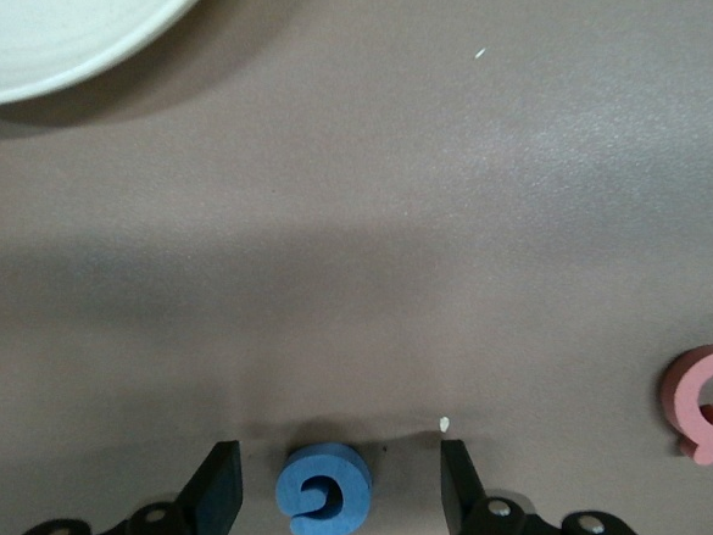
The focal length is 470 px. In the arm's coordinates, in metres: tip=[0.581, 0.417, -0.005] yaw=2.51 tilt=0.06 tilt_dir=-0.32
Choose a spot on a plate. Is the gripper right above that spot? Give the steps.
Plate: at (44, 42)
Going straight down, the gripper lands at: (339, 458)
Error right in the picture ~ -0.082 m
Error up in the picture ~ 0.134 m
Picture right, in the arm's axes = (cos(yaw), sin(yaw)) = (cos(2.51), sin(2.51)) = (-0.807, 0.590)
Picture up, in the arm's axes = (-sin(yaw), cos(yaw)) = (-0.590, -0.807)
Move = error right * picture right + error up * picture up = -0.082 * (-0.807, 0.590) + 0.134 * (-0.590, -0.807) = (-0.013, -0.157) m
New position = tip + move = (0.581, 0.417) + (-0.013, -0.157) = (0.568, 0.260) m
Distance to move = sqrt((-0.013)**2 + (-0.157)**2) = 0.158 m
Lined up (within 0.02 m)? 0.158 >= 0.02, so no
